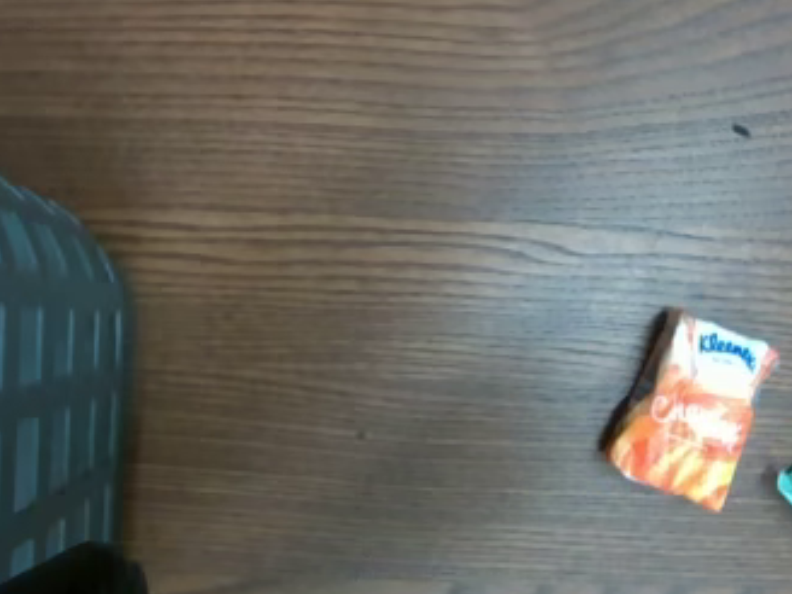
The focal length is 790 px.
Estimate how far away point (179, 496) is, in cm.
35.0
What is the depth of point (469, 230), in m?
0.354
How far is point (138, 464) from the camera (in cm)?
34.9
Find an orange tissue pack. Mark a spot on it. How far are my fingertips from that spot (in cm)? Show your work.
Where the fingertips would meet: at (504, 591), depth ≈ 9.5 cm
Orange tissue pack: at (679, 443), depth ≈ 32.8 cm
Ahead = object depth − fingertip depth = 32.8 − 9.5 = 23.3 cm
Right of the fingertips ≈ 7.1 cm
Down from the fingertips ≈ 2.0 cm
Distance = √(ahead² + right² + down²) = √(23.3² + 7.1² + 2.0²) = 24.4 cm
